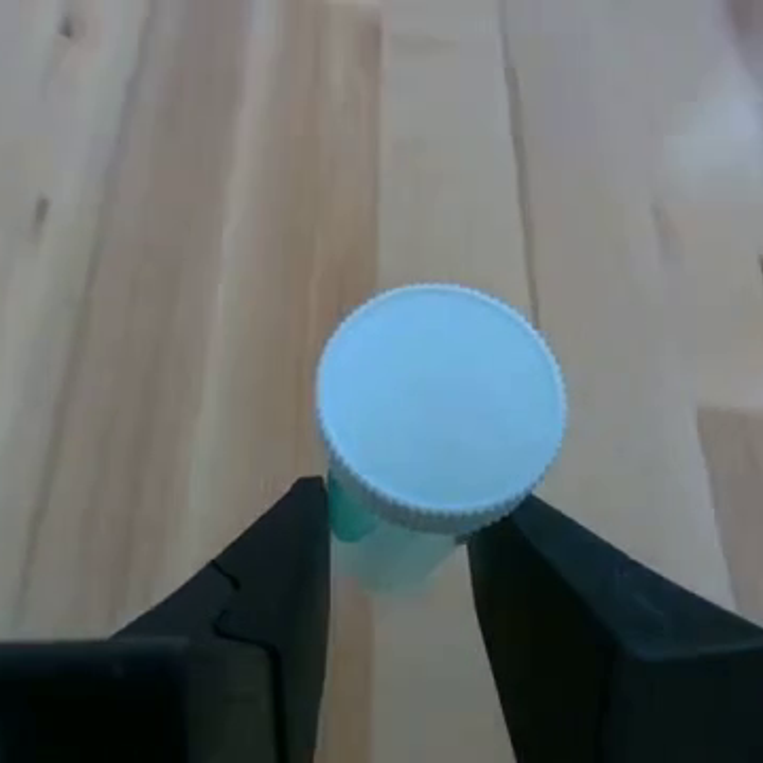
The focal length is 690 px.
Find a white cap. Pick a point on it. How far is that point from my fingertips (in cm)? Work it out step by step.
Where the fingertips would meet: pixel (394, 507), depth ≈ 11.0 cm
White cap: pixel (439, 384), depth ≈ 7.3 cm
Forward = object depth − fingertip depth = 7.3 − 11.0 = -3.7 cm
Right of the fingertips ≈ 0.1 cm
Down from the fingertips ≈ -1.9 cm
Total distance = √(forward² + right² + down²) = √((-3.7)² + 0.1² + (-1.9)²) = 4.2 cm
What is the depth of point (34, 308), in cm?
17.8
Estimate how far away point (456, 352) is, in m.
0.075
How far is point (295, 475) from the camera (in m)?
0.167
